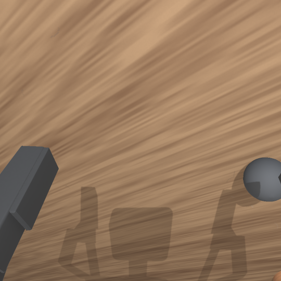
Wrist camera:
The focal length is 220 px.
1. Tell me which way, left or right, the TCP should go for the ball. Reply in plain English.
In the photo, the ball is found to the right of the gripper.
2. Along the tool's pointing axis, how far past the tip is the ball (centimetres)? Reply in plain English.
Along the tool axis, the ball sits beyond the tool tip by 3.0 centimetres.
